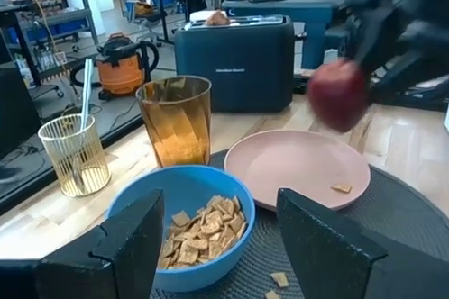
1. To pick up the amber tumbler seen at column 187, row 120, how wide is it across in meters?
around 0.076 meters
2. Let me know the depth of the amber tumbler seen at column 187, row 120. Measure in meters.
around 0.331 meters
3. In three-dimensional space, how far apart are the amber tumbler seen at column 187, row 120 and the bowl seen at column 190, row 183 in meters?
around 0.081 meters
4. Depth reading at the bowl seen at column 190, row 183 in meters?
around 0.362 meters
